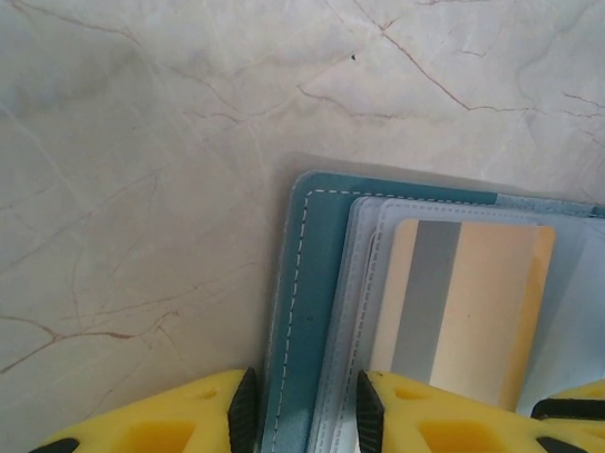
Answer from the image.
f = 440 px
[request] Tell me the distance from the viewpoint to the gold card seen at (488, 305). (Unit: centimetres) Format: JSON
[reply] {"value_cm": 11}
[request] Tell me the distance from the viewpoint to the spot at pixel (61, 442). (Unit: centimetres) Format: JSON
[reply] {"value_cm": 6}
[request] Tell me the distance from the viewpoint to the spot at pixel (339, 254). (Unit: centimetres) Format: JSON
[reply] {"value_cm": 9}
[request] Tell me the distance from the viewpoint to the spot at pixel (421, 335). (Unit: centimetres) Format: JSON
[reply] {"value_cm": 10}
[request] Tell me the distance from the viewpoint to the spot at pixel (78, 393). (Unit: centimetres) Format: JSON
[reply] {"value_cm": 8}
[request] Tell me the distance from the viewpoint to the spot at pixel (361, 49). (Unit: centimetres) Format: JSON
[reply] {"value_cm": 9}
[request] Estimate the distance from the camera to the spot at pixel (136, 301). (Unit: centimetres) Format: JSON
[reply] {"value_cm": 8}
[request] Is the spot at pixel (213, 443) in excess of 10cm from the lens? Format: JSON
[reply] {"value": false}
